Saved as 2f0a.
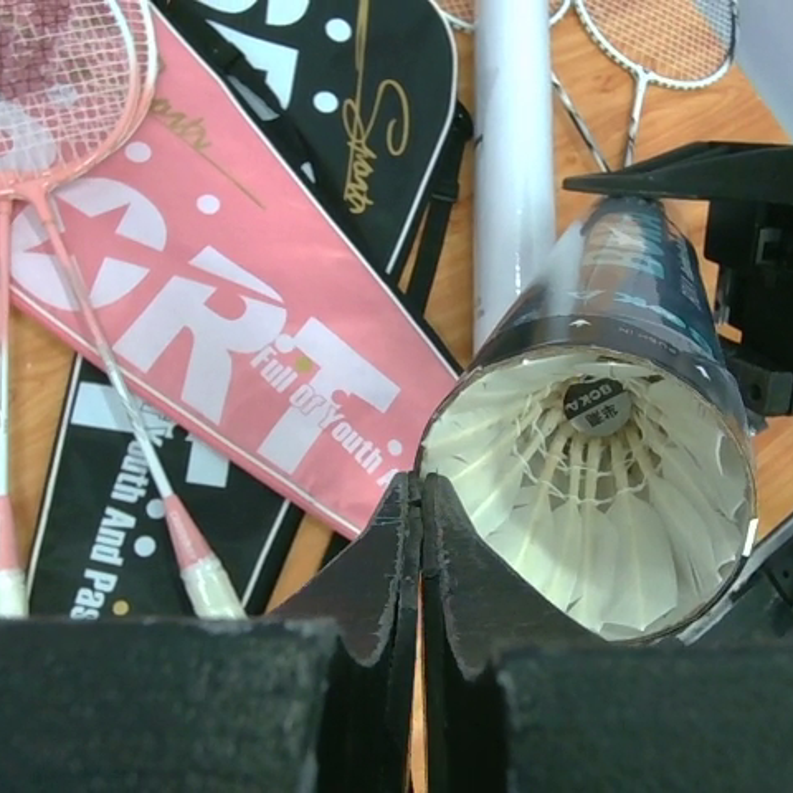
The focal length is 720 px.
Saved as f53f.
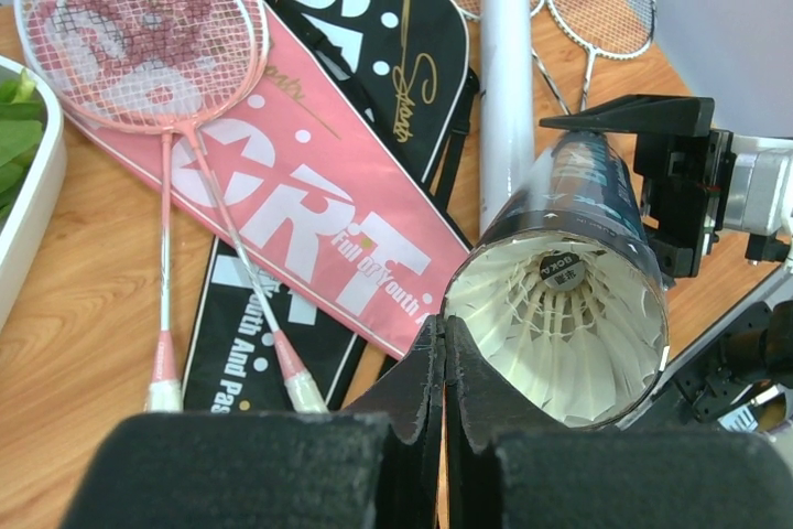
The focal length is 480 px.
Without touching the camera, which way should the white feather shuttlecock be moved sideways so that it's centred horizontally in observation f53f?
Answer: left
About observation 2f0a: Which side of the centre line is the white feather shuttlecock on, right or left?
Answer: right
